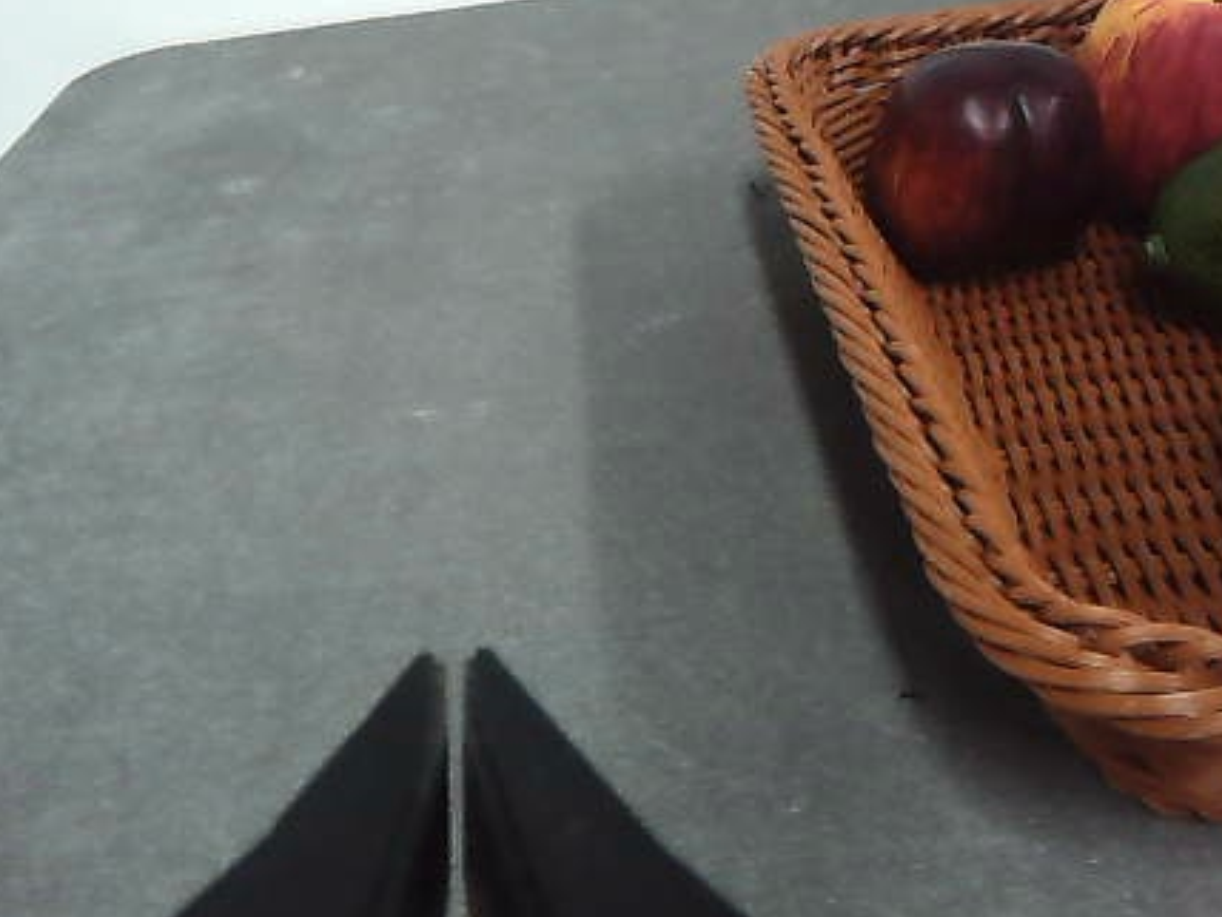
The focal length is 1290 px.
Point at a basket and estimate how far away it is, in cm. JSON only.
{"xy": [1058, 428], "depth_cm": 31.1}
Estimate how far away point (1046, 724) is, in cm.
25.4
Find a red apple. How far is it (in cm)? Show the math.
Pixel: (984, 158)
Opposite edges: (966, 44), (998, 269)
Span in pixels = sqrt((998 - 966)^2 + (269 - 44)^2) = 227 px
Physical span: about 6.3 cm
Distance = focal length * physical span / span in pixels = 1290 * 6.3 / 227 = 35.8 cm
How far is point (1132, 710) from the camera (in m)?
0.188
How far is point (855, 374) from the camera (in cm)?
26.3
